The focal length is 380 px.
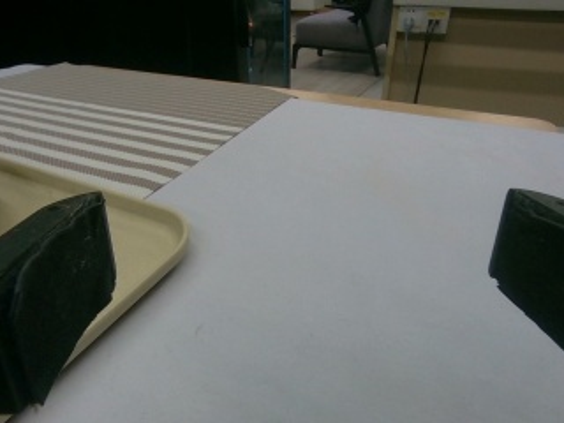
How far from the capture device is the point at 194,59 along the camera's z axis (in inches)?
58.21

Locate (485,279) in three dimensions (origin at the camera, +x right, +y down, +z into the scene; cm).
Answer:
(10.7, 3.6, 20.2)

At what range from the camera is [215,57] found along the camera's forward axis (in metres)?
1.539

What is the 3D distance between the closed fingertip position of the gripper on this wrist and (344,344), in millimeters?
81

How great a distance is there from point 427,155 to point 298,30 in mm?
3275

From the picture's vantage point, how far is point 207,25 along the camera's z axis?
1457 millimetres

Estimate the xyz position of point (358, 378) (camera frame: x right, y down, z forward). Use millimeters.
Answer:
(31, 68, 157)

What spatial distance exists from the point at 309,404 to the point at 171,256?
0.101m

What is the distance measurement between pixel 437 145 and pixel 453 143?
15 mm

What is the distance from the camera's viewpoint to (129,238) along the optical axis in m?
0.231

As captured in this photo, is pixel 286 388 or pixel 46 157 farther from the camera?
pixel 46 157

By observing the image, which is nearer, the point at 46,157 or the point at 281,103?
the point at 46,157

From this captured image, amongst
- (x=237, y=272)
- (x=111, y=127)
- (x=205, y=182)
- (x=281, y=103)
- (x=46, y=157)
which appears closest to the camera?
(x=237, y=272)

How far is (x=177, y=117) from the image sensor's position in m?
0.419

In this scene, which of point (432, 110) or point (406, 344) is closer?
point (406, 344)

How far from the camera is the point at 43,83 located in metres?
0.546

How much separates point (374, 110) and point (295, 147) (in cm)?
13.6

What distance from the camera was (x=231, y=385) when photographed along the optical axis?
0.506 feet

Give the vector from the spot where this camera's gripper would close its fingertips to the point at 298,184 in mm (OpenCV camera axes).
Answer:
(6, -27, 180)

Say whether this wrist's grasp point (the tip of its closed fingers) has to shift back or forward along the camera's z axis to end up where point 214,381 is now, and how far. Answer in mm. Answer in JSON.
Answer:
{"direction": "forward", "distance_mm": 43}

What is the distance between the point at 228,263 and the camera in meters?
0.218

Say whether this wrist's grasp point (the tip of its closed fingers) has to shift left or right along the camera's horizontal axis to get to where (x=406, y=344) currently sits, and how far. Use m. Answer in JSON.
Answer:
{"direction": "right", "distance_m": 0.048}

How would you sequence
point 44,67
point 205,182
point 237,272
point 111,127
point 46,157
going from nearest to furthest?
1. point 237,272
2. point 205,182
3. point 46,157
4. point 111,127
5. point 44,67

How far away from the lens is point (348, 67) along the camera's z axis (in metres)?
3.553

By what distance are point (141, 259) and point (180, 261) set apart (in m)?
0.021

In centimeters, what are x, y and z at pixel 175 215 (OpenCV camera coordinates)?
(-6.5, 0.3, 23.3)

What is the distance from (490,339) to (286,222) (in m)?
0.129
